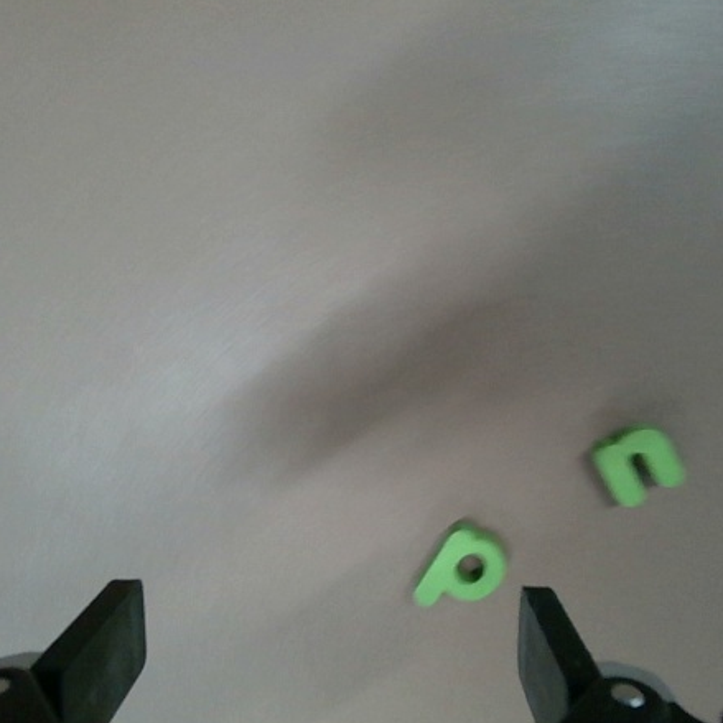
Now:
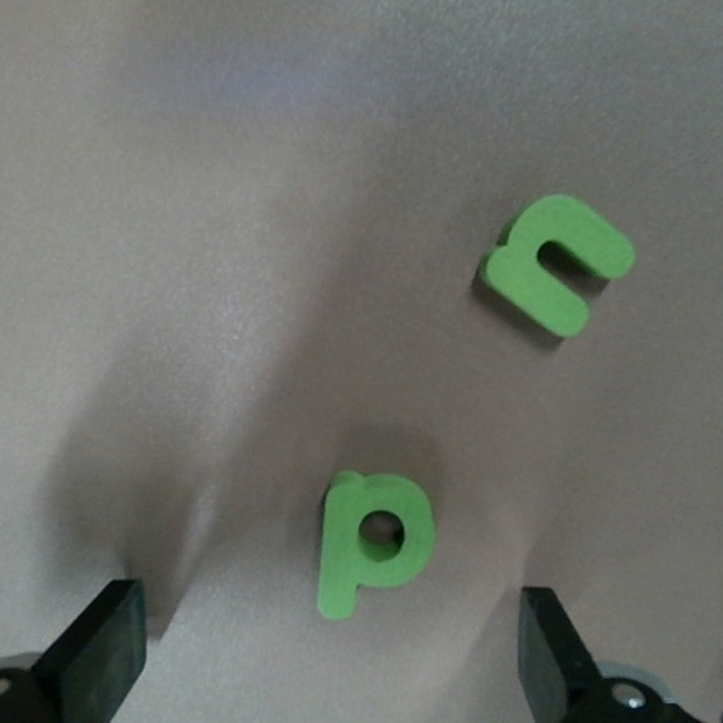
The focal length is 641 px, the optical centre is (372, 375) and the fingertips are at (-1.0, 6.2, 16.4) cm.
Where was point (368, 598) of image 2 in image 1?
[447, 602]
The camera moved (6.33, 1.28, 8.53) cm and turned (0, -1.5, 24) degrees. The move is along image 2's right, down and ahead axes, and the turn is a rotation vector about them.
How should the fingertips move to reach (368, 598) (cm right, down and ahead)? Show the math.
In image 1: (447, 602)
Lens distortion: small
Corrected for the turn = (447, 602) rotated by (0, 1.5, -24) degrees = (550, 549)
Parallax in x = 550 - 368 = 182 px
Pixels from centre = 550 - 372 = 178 px
Depth = (focal length × move right - pixels from centre × move ahead) / parallax = (641 × 6.33 - 178 × 8.53) / 182 = (4057.53 - 1518.34) / 182 = 2539.19 / 182 = 14.0 cm
Right of the camera = (x - centre x) × depth / focal length = (368 - 372) × 14.0 / 641 = -0.1 cm
Down from the camera = (y - centre y) × depth / focal length = (598 - 375) × 14.0 / 641 = 4.9 cm
From the fingertips = (right, down, depth) - fingertips = (-0.1, 4.9, 14.0) - (-1.0, 6.2, 16.4) = (0.9, -1.3, -2.4) cm
Would the fingertips close on that exact spot? maybe
